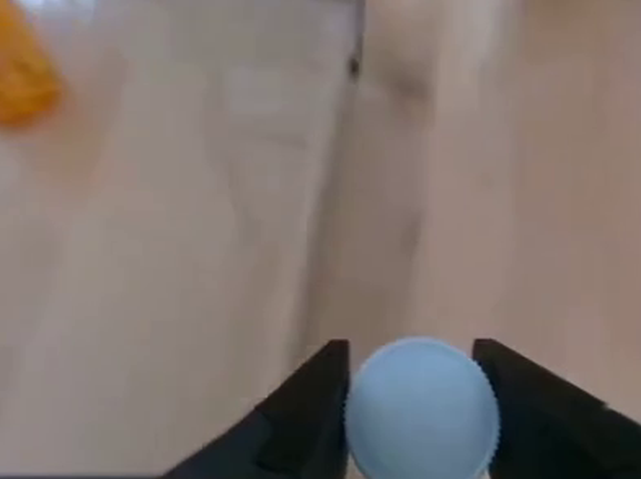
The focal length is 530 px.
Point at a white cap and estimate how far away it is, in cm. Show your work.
Location: (421, 413)
Edges: (344, 420), (499, 420)
Span in the image = 499 - 344 = 155 px
Actual span ~ 2.6 cm
Depth = focal length * actual span / span in the image = 530 * 2.6 / 155 = 8.9 cm
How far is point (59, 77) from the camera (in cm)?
23.2
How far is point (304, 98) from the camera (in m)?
0.23
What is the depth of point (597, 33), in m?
0.32
